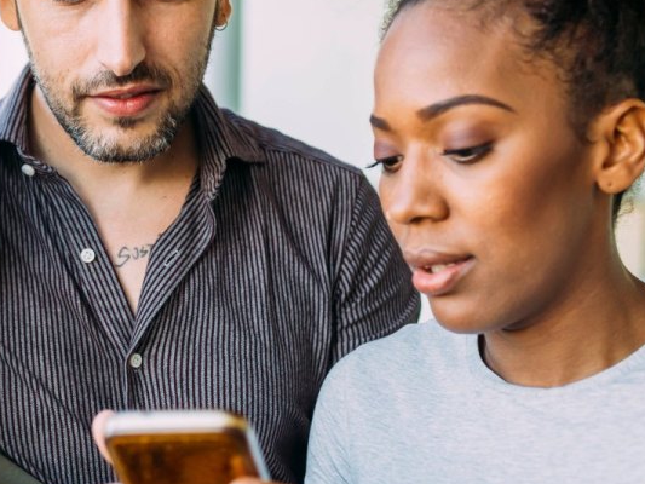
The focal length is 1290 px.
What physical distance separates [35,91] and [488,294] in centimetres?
110

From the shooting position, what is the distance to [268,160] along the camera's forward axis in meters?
2.43

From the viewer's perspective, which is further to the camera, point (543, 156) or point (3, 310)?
point (3, 310)

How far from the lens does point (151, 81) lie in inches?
86.0

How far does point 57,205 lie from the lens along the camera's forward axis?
7.42ft

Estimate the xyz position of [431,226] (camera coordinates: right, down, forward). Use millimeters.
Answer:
(138, -20, 1678)

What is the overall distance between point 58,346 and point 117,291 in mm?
140

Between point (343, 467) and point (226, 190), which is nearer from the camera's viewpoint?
point (343, 467)

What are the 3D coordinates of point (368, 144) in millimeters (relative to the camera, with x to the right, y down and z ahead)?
(425, -917, 12220)

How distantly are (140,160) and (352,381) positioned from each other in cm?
58

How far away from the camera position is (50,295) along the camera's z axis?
2.19 metres

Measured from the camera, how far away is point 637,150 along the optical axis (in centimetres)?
177

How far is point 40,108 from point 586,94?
1110 millimetres

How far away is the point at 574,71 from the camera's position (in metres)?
1.70

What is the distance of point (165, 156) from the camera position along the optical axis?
7.91 ft

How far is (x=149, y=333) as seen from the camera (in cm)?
219

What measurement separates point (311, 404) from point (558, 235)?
0.73m

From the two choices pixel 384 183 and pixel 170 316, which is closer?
pixel 384 183

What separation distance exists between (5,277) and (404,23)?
85 centimetres

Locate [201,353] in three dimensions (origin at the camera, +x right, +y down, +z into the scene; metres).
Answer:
(-0.21, 0.19, 2.19)

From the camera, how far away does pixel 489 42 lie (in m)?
1.69
